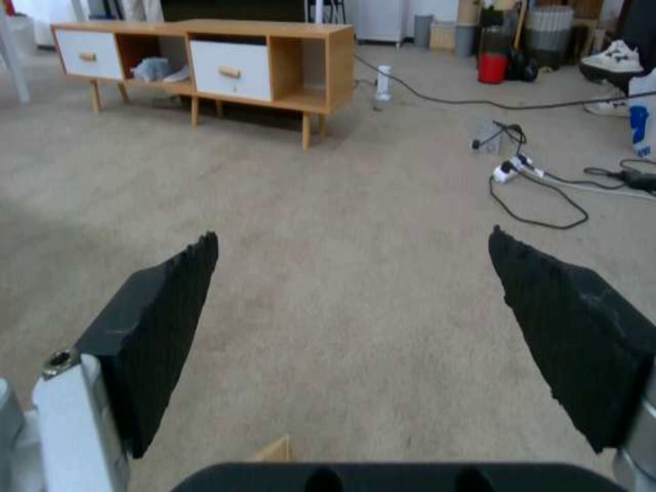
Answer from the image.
Which of the two, the spot at column 414, row 46 or the spot at column 292, row 162, is further from the camera? Reply in plain English. Answer: Between the spot at column 414, row 46 and the spot at column 292, row 162, the object deeper in the scene is the spot at column 414, row 46.
From this vantage point, how far off is the spot at column 186, row 115? A rough figure will do. Reply in plain English. Answer: From where the picture was taken, the spot at column 186, row 115 is about 2.0 meters away.
Find the distance between the spot at column 31, row 225 and the camera. A rough figure will do. Reply in plain English. Answer: The spot at column 31, row 225 sits 1.1 meters from the camera.
Which is further off, the spot at column 577, row 109 or the spot at column 424, row 320? Reply in plain English. Answer: When the spot at column 577, row 109 and the spot at column 424, row 320 are compared by camera distance, the farther is the spot at column 577, row 109.
